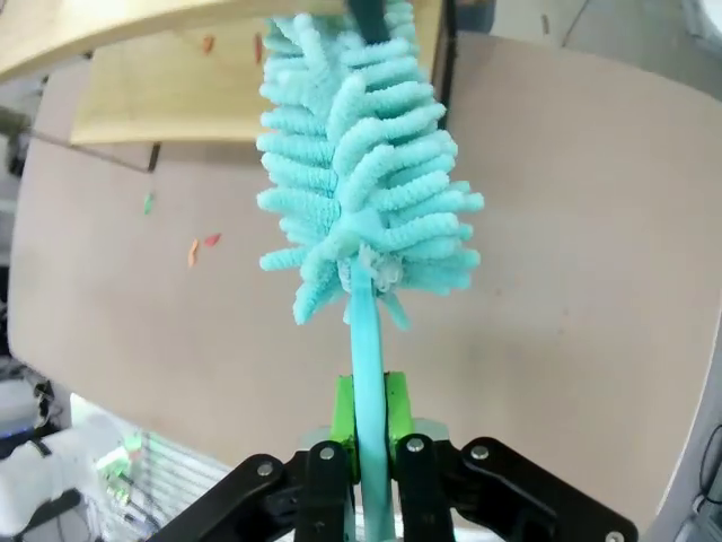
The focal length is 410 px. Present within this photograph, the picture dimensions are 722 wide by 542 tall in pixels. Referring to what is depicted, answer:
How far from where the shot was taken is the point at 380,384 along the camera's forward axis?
12.2 cm

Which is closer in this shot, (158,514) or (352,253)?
(352,253)

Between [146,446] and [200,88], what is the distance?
0.627m

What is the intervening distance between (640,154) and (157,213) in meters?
0.604

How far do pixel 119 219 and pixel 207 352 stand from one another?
243mm

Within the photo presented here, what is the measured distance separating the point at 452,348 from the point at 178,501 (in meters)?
0.588

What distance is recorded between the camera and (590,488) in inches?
15.40

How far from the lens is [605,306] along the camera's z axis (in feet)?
1.266

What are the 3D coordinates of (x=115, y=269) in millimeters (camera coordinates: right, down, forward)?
(-353, -22, 540)

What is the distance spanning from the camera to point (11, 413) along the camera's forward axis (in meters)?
1.306

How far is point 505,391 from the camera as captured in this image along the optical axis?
1.410 ft

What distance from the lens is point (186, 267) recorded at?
505 millimetres

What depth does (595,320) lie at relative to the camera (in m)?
0.391

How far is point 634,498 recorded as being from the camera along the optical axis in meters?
0.368

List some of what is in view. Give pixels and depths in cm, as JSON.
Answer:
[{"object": "duster", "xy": [361, 192], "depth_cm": 12.7}]

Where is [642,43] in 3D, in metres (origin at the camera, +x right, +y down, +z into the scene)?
(1.042, -0.869, 1.032)

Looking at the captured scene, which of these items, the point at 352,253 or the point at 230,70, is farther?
the point at 230,70

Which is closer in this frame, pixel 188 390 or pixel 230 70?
pixel 230 70
